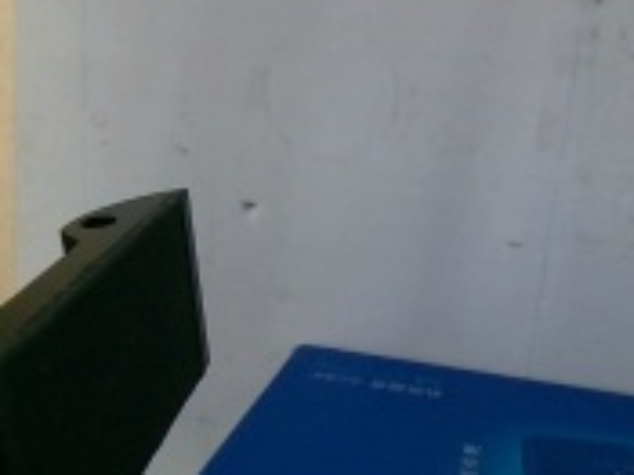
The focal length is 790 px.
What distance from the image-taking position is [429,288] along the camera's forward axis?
296 mm

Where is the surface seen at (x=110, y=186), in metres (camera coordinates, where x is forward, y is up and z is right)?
(0.318, 0.020, -0.076)

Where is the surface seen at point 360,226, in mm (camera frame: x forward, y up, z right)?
(297, 4, 17)

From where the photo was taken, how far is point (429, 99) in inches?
10.95

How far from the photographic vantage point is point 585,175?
0.270 metres

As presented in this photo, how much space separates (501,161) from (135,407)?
20.9 centimetres

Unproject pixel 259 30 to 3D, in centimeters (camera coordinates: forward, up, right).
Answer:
(28.8, 7.4, -2.0)

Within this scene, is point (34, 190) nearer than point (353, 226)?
No

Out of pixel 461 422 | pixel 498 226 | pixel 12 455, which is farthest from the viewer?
pixel 498 226

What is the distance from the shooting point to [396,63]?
278 mm

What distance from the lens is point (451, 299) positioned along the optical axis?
295 mm

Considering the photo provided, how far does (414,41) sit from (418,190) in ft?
0.175

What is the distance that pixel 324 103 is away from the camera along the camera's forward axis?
0.289 m

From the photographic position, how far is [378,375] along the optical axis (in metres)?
0.291

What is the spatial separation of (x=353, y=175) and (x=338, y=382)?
7.4 cm

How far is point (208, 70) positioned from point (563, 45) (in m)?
0.128

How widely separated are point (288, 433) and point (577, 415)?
0.100 meters

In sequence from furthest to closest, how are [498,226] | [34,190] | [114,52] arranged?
[34,190] > [114,52] > [498,226]

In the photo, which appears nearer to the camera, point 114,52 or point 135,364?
point 135,364

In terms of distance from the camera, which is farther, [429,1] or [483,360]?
[483,360]

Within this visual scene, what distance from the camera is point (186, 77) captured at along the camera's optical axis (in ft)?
0.983

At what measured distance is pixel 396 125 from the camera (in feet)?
0.930

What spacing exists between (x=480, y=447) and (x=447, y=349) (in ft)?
0.204
